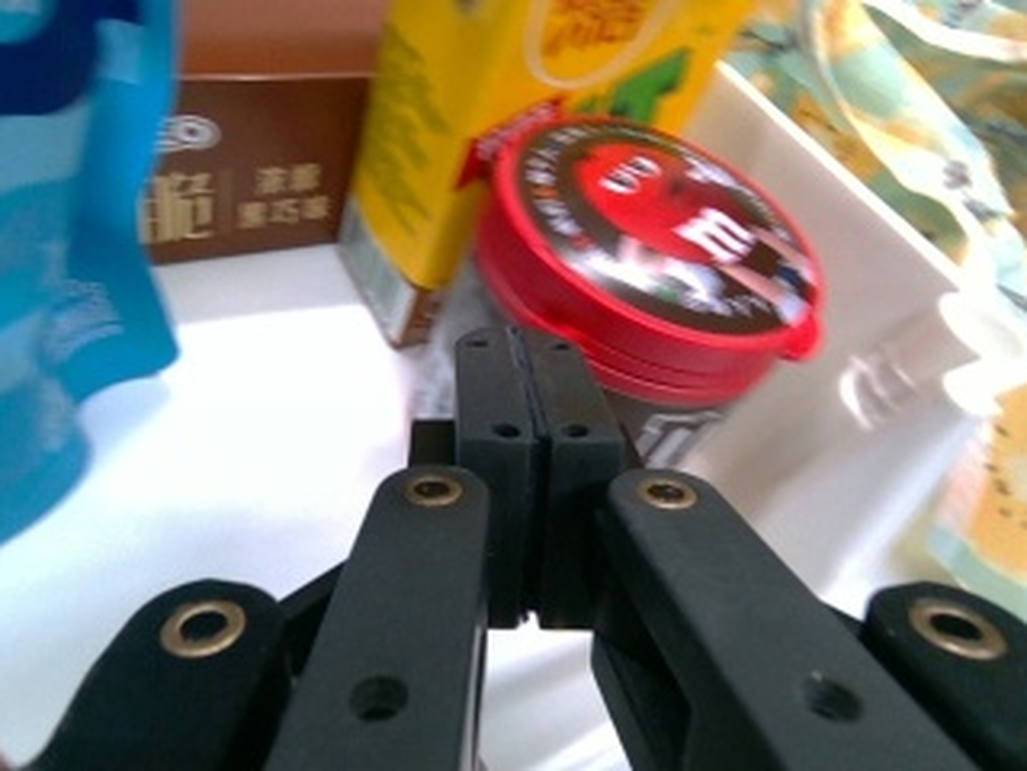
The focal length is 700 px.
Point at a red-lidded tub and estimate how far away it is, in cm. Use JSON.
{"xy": [643, 255], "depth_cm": 10.6}
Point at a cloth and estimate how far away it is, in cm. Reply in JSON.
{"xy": [967, 97], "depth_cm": 30.2}
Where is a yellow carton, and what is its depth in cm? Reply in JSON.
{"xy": [492, 65], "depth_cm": 13.0}
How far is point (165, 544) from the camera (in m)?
0.141
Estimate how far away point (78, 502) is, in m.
0.141
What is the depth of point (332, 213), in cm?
19.6
